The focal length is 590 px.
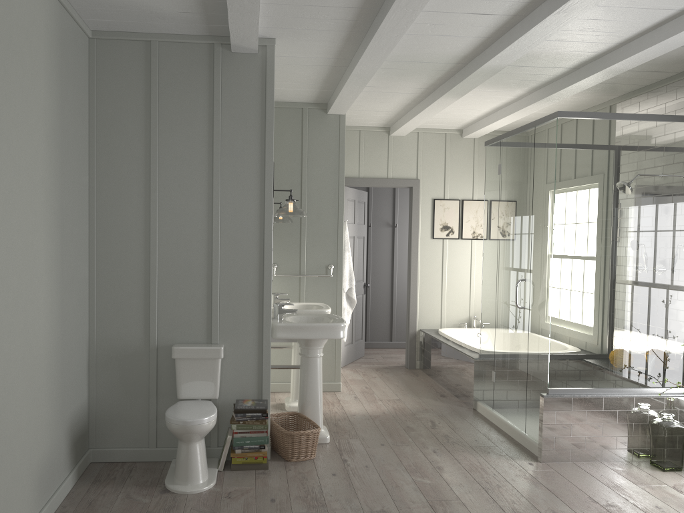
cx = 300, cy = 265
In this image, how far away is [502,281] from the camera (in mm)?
4755

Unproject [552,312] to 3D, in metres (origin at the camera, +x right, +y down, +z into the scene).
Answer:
(1.70, 0.31, 3.99)

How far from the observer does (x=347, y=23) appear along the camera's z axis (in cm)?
355

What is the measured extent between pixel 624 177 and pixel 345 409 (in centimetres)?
284

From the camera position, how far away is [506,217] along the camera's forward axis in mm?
4692

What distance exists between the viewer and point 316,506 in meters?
3.27

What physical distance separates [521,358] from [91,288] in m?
3.11

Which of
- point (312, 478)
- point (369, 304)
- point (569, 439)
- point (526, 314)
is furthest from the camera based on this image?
point (369, 304)

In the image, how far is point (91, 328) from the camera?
3.82 meters

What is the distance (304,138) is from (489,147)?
1.70 m

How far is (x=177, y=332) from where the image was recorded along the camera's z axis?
3876 mm

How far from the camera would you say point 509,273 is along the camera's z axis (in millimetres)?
4633

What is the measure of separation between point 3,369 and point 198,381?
144cm

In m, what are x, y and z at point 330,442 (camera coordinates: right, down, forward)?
(0.22, 1.29, 4.32)

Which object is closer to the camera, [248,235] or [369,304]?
[248,235]

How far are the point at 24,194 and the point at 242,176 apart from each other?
4.84 ft

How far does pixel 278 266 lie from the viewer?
568cm

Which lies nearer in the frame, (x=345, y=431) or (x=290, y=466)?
(x=290, y=466)

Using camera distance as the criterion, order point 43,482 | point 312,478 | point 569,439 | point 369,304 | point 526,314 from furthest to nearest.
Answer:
point 369,304 → point 526,314 → point 569,439 → point 312,478 → point 43,482

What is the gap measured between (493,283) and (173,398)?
2758 mm

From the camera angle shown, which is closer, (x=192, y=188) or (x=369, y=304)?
(x=192, y=188)

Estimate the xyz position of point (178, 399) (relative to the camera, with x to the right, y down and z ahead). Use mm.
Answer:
(-790, 858, 3796)

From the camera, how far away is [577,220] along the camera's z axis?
3.97m
